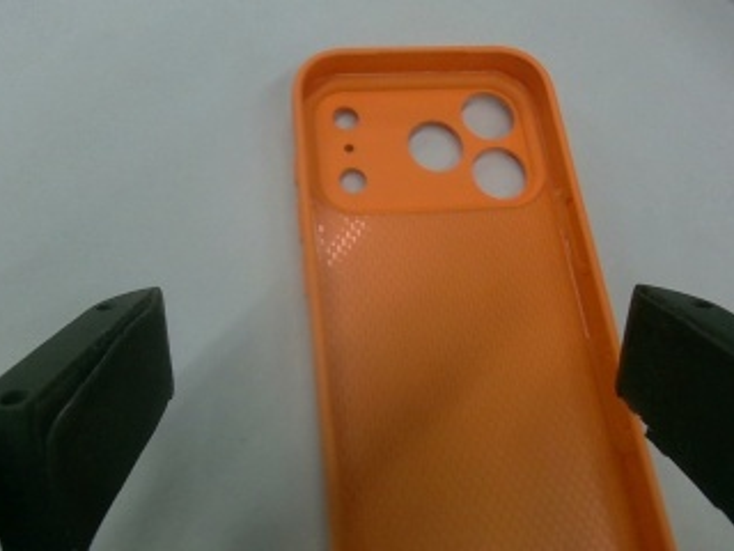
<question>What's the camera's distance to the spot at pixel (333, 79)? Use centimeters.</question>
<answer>14.5 centimeters</answer>
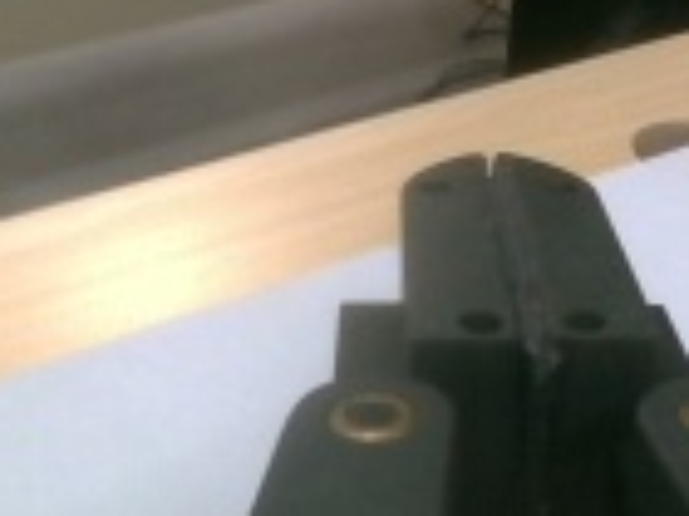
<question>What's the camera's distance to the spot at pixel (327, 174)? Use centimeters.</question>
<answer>38.2 centimeters</answer>
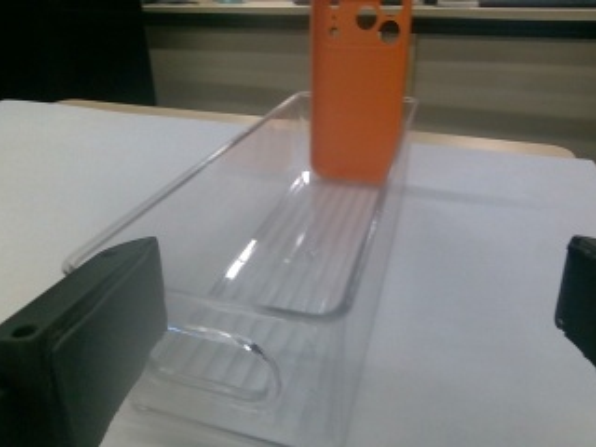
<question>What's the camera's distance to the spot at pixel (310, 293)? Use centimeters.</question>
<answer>23.4 centimeters</answer>
